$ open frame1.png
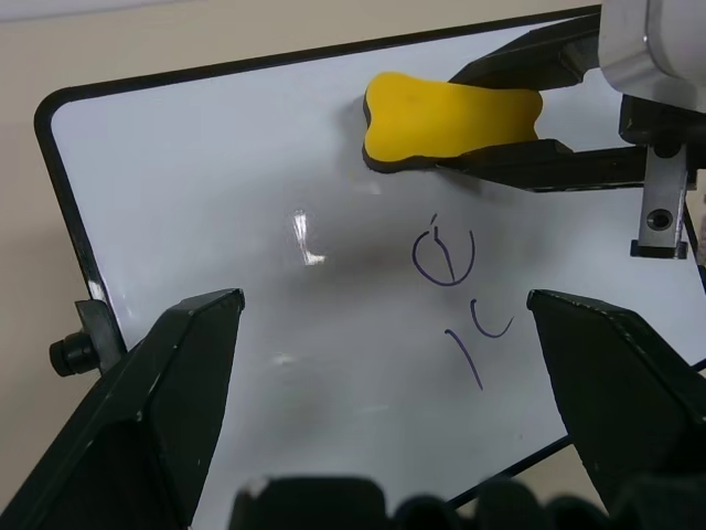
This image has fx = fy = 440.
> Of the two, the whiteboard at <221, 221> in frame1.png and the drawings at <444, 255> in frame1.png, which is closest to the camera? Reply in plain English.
From the camera's viewpoint, the closer of the whiteboard at <221, 221> in frame1.png and the drawings at <444, 255> in frame1.png is the whiteboard.
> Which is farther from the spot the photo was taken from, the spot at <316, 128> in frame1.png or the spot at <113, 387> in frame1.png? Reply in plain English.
Checking the spot at <316, 128> in frame1.png against the spot at <113, 387> in frame1.png, the farther from the camera turns out to be the spot at <316, 128> in frame1.png.
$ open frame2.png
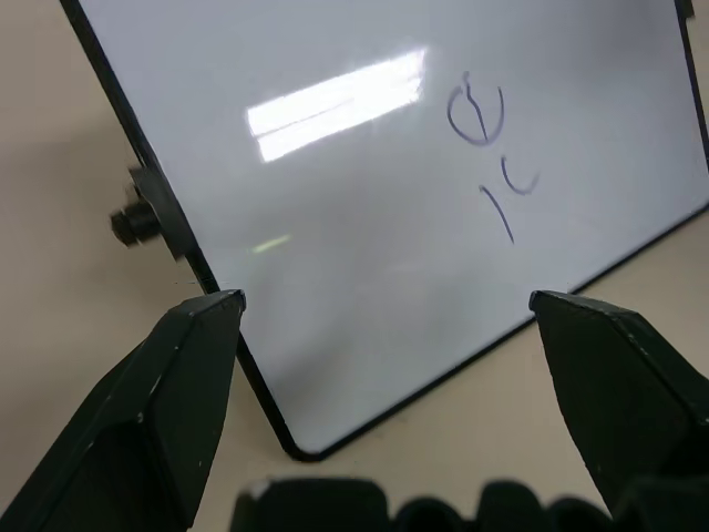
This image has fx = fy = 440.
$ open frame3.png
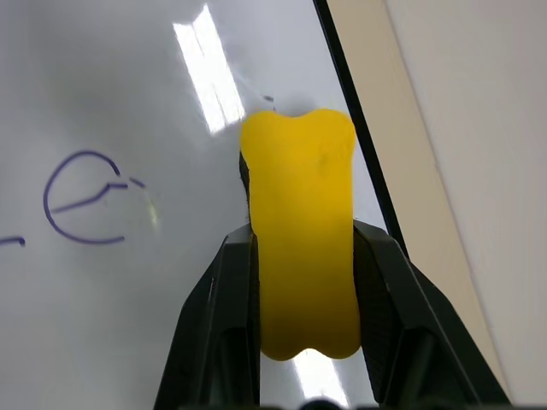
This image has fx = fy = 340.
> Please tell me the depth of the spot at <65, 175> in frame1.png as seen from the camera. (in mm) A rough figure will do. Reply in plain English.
The range from the camera to the spot at <65, 175> in frame1.png is 143 mm.
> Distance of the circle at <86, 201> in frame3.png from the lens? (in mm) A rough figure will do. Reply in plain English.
Seen from the camera, the circle at <86, 201> in frame3.png lies at a depth of 110 mm.
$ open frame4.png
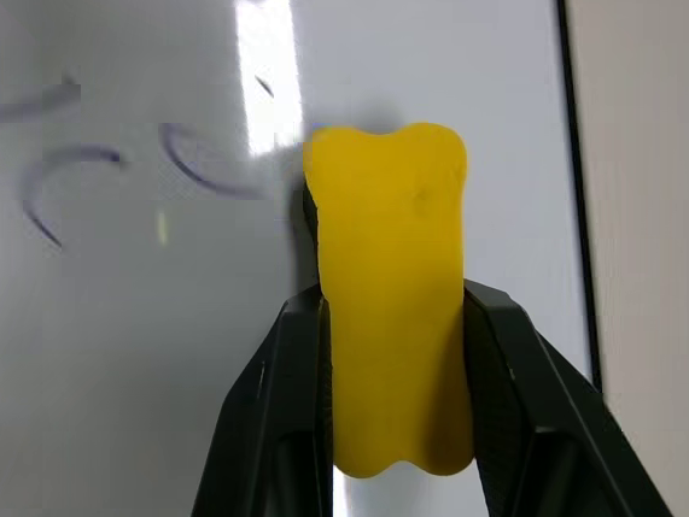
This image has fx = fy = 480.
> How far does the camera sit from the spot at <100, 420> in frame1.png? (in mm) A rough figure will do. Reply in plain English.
The estimated depth of the spot at <100, 420> in frame1.png from the camera is 58 mm.
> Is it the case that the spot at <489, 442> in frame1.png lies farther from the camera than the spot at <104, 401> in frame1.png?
Yes
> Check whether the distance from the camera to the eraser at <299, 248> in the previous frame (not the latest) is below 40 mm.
No
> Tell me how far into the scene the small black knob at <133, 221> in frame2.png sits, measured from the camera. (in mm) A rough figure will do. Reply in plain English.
The depth of the small black knob at <133, 221> in frame2.png is 137 mm.
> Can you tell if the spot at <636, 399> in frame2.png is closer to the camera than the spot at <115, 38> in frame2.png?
Yes
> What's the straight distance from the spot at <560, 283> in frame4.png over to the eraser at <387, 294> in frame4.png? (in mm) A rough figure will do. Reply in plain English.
Measured in 3D, the distance from the spot at <560, 283> in frame4.png to the eraser at <387, 294> in frame4.png is 65 mm.
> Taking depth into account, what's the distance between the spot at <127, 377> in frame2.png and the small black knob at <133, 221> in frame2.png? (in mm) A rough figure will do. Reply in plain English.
The straight-line distance between the spot at <127, 377> in frame2.png and the small black knob at <133, 221> in frame2.png is 88 mm.
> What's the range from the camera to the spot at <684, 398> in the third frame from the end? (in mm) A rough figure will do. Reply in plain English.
From the lens, the spot at <684, 398> in the third frame from the end is about 61 mm away.
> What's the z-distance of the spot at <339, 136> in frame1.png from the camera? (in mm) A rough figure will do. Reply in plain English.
The spot at <339, 136> in frame1.png appears at a camera distance of 178 mm.
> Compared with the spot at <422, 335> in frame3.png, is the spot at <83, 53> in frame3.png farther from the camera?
Yes
